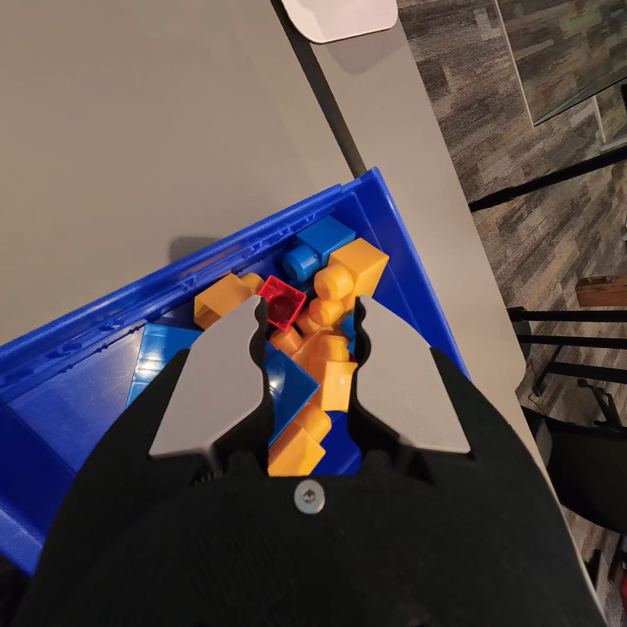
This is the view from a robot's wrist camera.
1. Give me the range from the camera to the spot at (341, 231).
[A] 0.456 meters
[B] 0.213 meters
[B]
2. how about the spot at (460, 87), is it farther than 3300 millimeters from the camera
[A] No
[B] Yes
[A]
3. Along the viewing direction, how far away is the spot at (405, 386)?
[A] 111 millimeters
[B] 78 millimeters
[B]
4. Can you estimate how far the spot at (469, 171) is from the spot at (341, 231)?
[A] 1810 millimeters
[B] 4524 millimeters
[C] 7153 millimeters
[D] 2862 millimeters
[A]
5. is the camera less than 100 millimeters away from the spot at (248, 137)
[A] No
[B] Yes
[A]
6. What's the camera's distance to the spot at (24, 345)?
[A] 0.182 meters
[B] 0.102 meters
[B]
